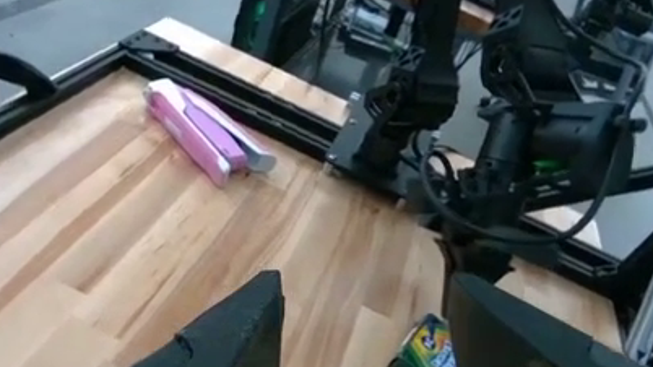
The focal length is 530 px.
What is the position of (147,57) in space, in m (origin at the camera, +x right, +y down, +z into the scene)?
(-0.246, -0.172, 0.728)

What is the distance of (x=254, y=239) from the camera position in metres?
0.561

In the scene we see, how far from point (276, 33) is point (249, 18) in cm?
28.9

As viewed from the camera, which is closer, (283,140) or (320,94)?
(283,140)

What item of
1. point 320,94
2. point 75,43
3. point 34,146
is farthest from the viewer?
point 75,43

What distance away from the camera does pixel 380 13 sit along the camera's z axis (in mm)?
2819

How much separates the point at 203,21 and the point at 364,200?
8.132ft

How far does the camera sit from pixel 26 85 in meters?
0.589

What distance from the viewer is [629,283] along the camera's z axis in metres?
0.668

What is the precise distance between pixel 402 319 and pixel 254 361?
49.2cm

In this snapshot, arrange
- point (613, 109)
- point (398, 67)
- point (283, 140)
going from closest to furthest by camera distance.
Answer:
point (613, 109) → point (398, 67) → point (283, 140)

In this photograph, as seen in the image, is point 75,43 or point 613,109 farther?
point 75,43

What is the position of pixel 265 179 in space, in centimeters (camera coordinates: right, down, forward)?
(-7.4, -0.4, 64.5)

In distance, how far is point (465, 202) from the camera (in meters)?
0.509

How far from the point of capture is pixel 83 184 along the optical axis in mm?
540

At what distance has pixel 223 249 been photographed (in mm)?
536

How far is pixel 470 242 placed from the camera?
0.506 metres

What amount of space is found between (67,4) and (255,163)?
94.25 inches

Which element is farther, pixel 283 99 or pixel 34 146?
pixel 283 99

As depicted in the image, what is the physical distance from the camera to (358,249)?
60.4cm

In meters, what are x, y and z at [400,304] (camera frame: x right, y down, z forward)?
(0.079, 0.130, 0.561)

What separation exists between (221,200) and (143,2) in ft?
8.435

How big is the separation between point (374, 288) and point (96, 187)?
0.310 metres
